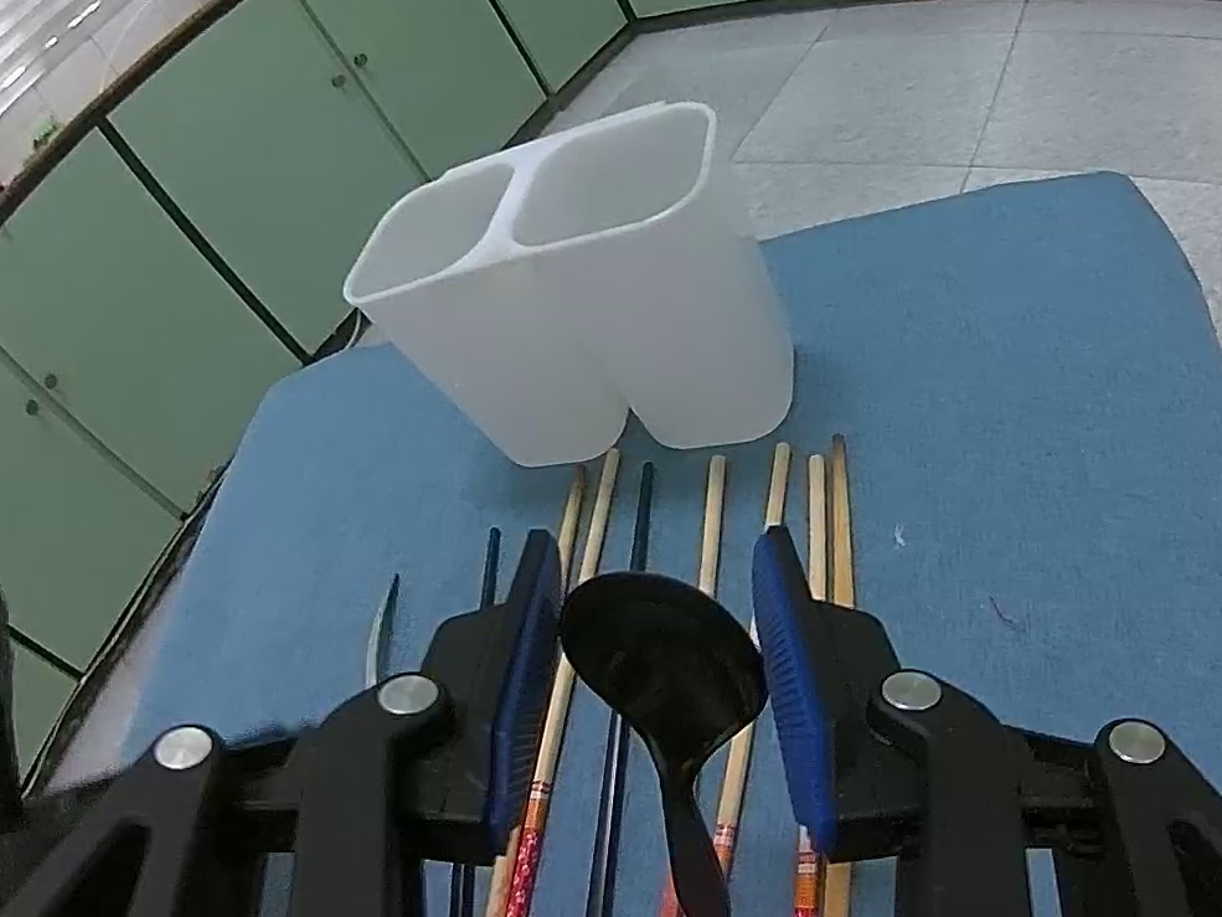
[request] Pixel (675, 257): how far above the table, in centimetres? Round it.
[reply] approximately 11 centimetres
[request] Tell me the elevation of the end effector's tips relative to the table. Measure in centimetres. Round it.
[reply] approximately 13 centimetres
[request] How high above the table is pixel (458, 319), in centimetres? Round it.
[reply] approximately 10 centimetres
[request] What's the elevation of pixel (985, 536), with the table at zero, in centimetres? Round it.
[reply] approximately 0 centimetres
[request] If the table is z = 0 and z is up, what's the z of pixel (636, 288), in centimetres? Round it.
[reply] approximately 10 centimetres
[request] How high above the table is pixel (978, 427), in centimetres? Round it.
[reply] approximately 0 centimetres
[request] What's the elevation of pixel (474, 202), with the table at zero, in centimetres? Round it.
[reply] approximately 11 centimetres
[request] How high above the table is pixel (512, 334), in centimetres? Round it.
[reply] approximately 9 centimetres
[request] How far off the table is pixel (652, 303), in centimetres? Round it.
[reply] approximately 9 centimetres
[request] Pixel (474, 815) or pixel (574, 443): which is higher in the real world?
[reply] pixel (474, 815)
